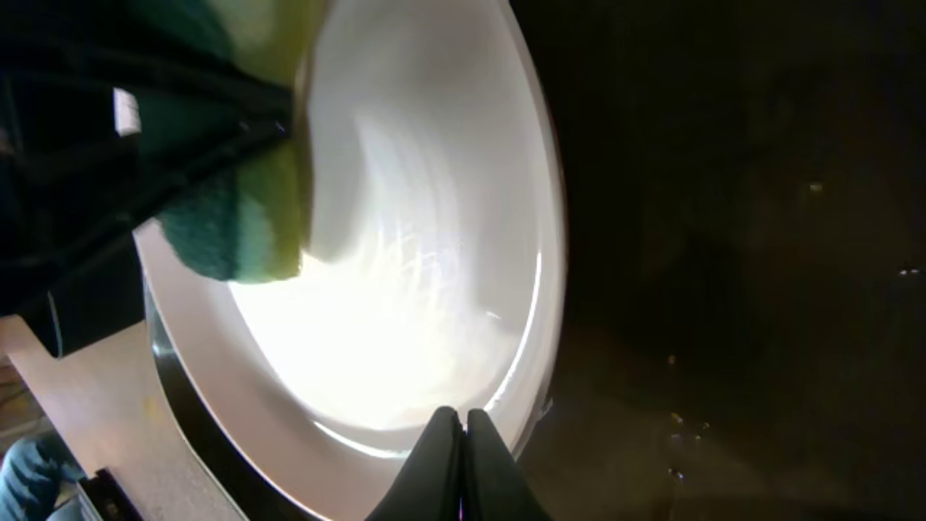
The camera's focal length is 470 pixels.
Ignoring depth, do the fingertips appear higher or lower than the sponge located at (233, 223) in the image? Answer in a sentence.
In the image, the fingertips appear lower than the sponge located at (233, 223).
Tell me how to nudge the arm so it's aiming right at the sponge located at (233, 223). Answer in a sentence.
For the TCP to aim directly at the sponge located at (233, 223), the required in-plane correction is 6.5 centimetres to the left and 2.5 centimetres up.
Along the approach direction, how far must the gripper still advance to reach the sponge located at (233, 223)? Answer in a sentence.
Looking down the gripper's axis, the fingertips are behind the sponge located at (233, 223) by 5.4 centimetres.
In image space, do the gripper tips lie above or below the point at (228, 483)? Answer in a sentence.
In the camera image, the gripper tips are above the point at (228, 483).
